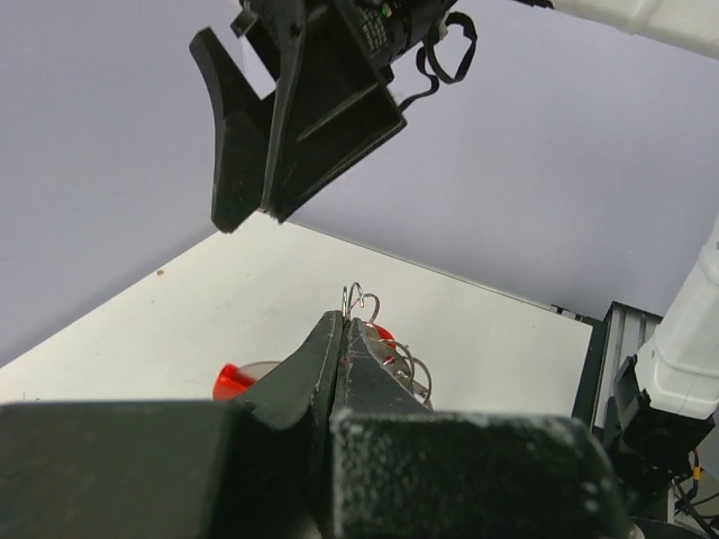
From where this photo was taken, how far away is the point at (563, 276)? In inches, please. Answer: ~29 inches
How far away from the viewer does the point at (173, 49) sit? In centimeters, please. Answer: ~70 centimeters
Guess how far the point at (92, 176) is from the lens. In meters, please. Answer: ~0.66 meters
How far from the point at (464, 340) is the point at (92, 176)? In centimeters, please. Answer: ~61 centimeters
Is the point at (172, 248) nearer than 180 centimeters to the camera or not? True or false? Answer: True
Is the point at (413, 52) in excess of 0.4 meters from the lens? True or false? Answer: True
